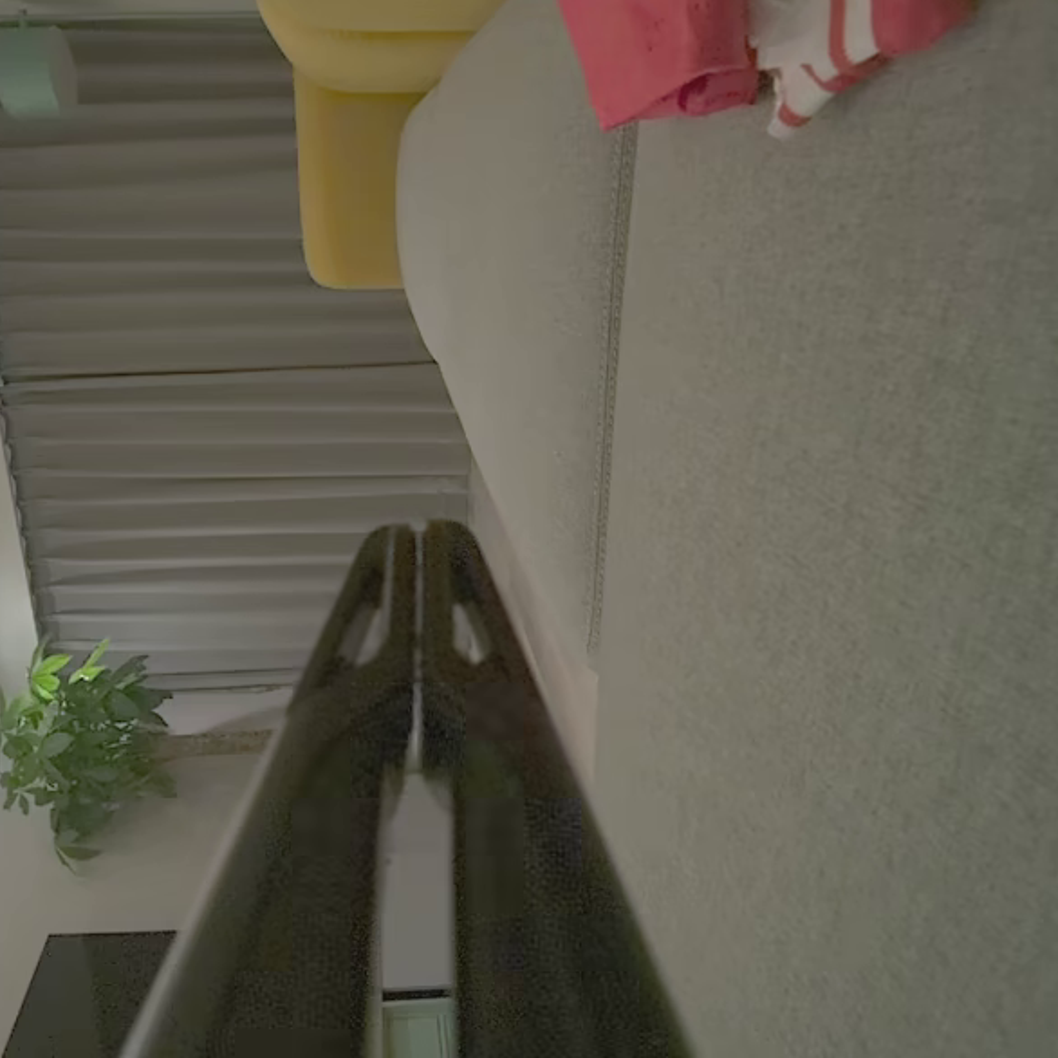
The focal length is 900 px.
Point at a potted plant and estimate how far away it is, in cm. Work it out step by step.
Location: (74, 739)
Opposite edges: (31, 676), (127, 800)
Apparent size = sqrt((127 - 31)^2 + (800 - 676)^2) = 157 px
Real size ≈ 58.0 cm
Distance from the camera = focal length * real size / apparent size = 900 * 58.0 / 157 = 332.5 cm
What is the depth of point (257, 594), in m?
3.946
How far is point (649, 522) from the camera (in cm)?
35.6
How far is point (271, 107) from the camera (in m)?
3.311
